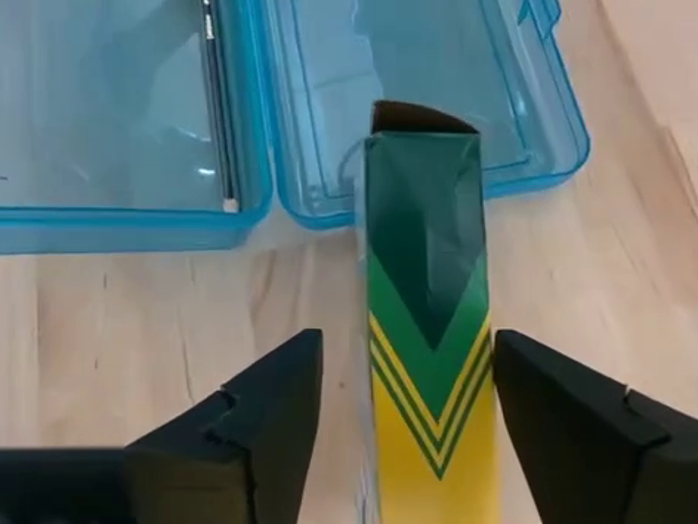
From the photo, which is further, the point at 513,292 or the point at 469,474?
the point at 513,292

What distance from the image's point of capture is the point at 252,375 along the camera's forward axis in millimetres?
80

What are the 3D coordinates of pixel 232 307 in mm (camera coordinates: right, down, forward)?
(-47, 18, 199)

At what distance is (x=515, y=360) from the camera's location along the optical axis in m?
0.09

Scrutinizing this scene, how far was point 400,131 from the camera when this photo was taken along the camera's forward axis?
106mm

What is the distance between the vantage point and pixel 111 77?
0.783 feet

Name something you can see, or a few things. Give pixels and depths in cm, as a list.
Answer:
- yellow-green crayon box [426,292]: 10.2 cm

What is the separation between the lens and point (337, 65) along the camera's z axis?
224mm

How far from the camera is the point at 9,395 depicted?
20.0 cm

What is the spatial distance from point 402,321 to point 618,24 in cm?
19.9

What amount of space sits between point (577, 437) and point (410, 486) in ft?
0.13

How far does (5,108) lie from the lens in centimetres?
24.1

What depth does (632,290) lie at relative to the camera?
181 mm

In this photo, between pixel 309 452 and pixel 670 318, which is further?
pixel 670 318

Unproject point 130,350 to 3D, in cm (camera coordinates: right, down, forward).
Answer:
(-8.9, 3.6, 19.9)

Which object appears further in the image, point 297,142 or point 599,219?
point 297,142

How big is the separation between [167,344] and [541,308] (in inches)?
5.92
